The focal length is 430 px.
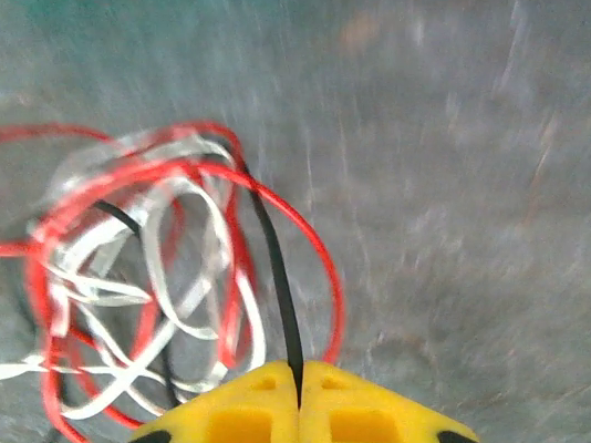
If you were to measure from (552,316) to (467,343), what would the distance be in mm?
29

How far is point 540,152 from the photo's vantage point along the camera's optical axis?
0.493 feet

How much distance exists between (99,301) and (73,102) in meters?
0.103

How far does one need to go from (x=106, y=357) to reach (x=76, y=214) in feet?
0.219

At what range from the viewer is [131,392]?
17.9 cm

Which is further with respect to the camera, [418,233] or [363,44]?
[363,44]

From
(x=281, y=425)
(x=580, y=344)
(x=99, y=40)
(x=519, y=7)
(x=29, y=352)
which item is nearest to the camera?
(x=281, y=425)

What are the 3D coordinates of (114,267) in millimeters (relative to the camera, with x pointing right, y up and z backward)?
(-81, -20, -193)

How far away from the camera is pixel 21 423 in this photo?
0.192 meters

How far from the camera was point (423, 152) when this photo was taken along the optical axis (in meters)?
0.162

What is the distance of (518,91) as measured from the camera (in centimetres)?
15.6

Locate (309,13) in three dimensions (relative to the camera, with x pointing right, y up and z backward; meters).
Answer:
(0.006, 0.091, -0.188)

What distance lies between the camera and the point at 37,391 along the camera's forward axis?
0.193 meters

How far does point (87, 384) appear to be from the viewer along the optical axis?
0.610ft

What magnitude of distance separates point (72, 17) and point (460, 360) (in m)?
0.250

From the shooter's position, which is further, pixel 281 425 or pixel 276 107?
pixel 276 107

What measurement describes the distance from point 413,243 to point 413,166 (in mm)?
29

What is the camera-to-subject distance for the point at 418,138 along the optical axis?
0.538ft

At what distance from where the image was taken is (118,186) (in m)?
0.198

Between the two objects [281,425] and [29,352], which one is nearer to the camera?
[281,425]

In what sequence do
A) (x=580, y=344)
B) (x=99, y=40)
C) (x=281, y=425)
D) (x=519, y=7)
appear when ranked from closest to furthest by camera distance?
(x=281, y=425) → (x=580, y=344) → (x=519, y=7) → (x=99, y=40)

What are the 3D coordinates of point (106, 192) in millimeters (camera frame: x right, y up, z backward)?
(-87, 14, -200)
